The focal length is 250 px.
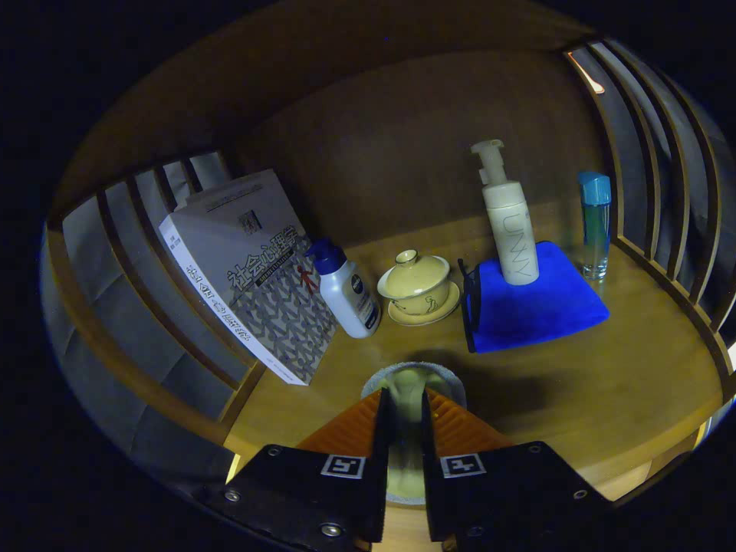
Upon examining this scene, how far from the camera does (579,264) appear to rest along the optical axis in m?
0.237

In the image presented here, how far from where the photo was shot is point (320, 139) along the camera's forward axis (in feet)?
0.939

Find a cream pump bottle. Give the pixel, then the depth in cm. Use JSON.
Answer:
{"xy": [511, 221], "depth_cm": 21.1}

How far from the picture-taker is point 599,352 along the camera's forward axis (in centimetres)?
13.6

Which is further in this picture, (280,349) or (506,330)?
(280,349)

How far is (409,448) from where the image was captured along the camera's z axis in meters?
0.098

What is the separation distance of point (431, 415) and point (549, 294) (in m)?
0.192

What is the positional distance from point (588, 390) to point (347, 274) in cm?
25.7

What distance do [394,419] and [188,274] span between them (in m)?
0.210

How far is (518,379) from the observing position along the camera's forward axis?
16.0cm

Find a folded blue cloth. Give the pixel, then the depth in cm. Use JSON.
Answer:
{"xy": [538, 301], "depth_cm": 20.3}

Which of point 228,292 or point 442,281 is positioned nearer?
point 228,292

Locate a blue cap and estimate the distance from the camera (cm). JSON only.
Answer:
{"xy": [596, 189], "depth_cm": 14.7}

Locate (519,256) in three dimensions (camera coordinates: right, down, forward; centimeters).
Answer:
(15.5, -2.5, 22.6)

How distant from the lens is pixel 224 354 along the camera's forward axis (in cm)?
26.5

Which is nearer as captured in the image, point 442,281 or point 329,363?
point 442,281

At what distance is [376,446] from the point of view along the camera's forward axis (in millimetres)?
75

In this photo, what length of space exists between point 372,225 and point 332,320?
0.519ft

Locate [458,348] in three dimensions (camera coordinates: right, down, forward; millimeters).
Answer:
(86, 80, 220)

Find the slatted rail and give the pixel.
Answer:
(134, 267)

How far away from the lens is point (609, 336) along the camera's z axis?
14.0 cm

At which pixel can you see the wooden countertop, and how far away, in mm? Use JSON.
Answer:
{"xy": [596, 383], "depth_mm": 115}

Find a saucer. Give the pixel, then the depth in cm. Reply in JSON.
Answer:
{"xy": [428, 318], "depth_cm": 25.9}
